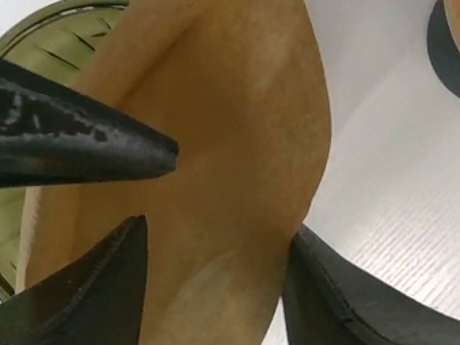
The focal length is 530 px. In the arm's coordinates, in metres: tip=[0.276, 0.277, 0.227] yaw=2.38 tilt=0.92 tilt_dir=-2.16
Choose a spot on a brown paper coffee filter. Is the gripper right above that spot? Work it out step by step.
Brown paper coffee filter: pixel (212, 60)
Going straight down, the gripper lands at: (212, 229)
Error right in the image ≈ 0.006 m
Error up in the image ≈ 0.043 m
Image right, in the arm's axes = (cos(yaw), sin(yaw)) = (cos(2.38), sin(2.38)) = (-0.724, 0.690)
Image up, in the arm's axes = (-sin(yaw), cos(yaw)) = (-0.690, -0.724)
Move = error right · image right + error up · image up = 0.006 · (-0.724, 0.690) + 0.043 · (-0.690, -0.724) = (-0.034, -0.027) m
New position = tip + move = (0.276, 0.277) + (-0.034, -0.027) = (0.242, 0.250) m
Length of the move = √((-0.034)² + (-0.027)²) = 0.043 m
Lined up (within 0.02 m)? 0.043 ≥ 0.02, so no
